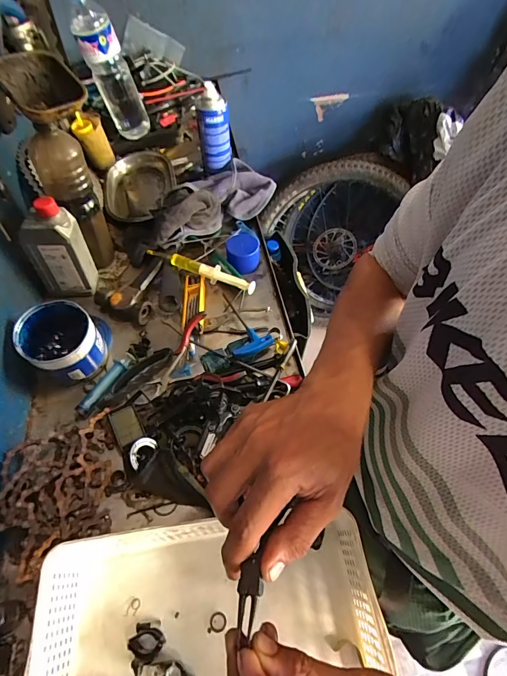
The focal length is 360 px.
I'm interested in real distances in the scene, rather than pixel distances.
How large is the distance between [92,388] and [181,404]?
150 mm

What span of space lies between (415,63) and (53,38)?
3.474 feet

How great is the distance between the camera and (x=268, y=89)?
3.900 feet

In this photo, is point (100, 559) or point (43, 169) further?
point (43, 169)

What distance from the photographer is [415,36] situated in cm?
111.2

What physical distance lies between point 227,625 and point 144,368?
0.35 meters

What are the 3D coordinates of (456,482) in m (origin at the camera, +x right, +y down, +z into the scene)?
(0.151, 0.108, 0.272)

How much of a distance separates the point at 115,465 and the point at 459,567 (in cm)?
42.8

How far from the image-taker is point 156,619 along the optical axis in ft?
1.35

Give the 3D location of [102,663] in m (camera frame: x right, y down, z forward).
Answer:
(-0.162, 0.349, 0.392)

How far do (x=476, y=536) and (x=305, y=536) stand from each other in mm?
133

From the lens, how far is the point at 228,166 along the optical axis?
2.672ft

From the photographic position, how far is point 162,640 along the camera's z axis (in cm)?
39.8

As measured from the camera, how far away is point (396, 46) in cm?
113.4

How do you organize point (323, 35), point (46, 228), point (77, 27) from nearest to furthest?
point (46, 228) → point (77, 27) → point (323, 35)

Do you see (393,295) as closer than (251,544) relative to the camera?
No

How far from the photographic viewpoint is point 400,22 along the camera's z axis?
1091mm

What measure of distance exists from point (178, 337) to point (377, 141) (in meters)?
1.23

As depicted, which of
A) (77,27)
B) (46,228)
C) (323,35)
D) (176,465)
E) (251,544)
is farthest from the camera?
(323,35)

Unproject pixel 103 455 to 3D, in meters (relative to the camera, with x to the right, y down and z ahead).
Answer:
(-0.216, 0.169, 0.523)

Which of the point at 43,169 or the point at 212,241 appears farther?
the point at 212,241

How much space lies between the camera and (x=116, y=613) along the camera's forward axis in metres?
0.41

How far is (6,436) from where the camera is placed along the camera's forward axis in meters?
0.49
